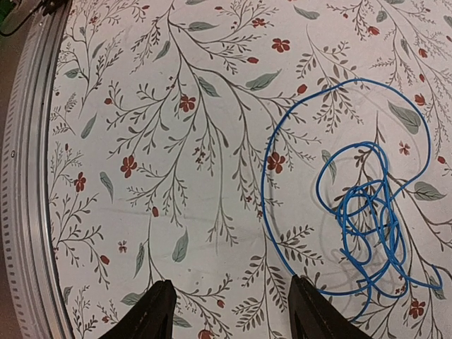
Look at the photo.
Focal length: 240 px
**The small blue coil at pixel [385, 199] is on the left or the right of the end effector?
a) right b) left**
a)

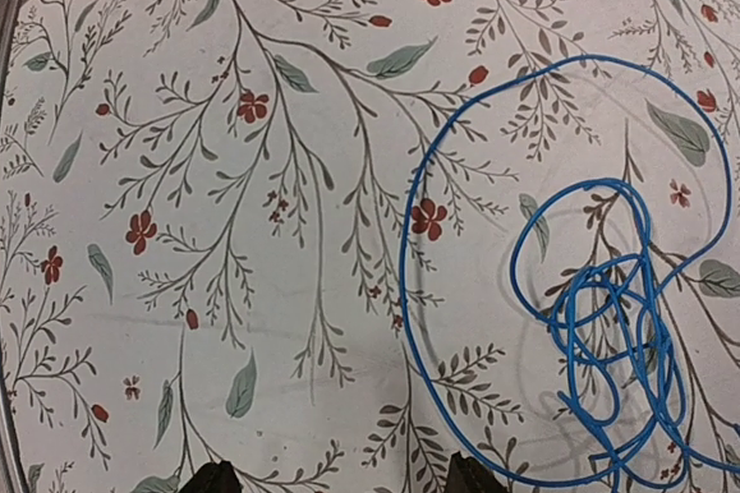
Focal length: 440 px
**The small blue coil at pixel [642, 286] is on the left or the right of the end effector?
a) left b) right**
b)

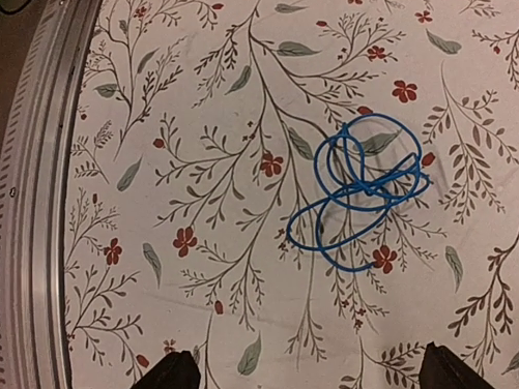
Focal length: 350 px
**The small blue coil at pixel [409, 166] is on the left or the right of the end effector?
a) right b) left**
a)

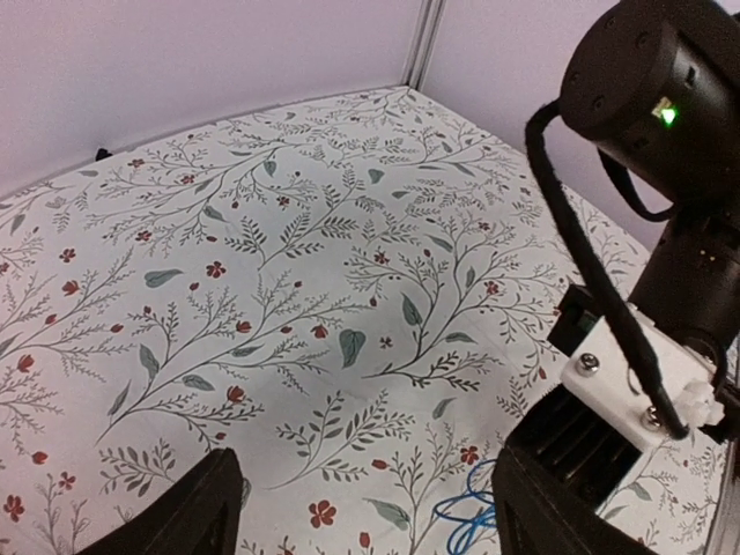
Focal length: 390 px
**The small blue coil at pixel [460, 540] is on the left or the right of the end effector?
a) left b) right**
b)

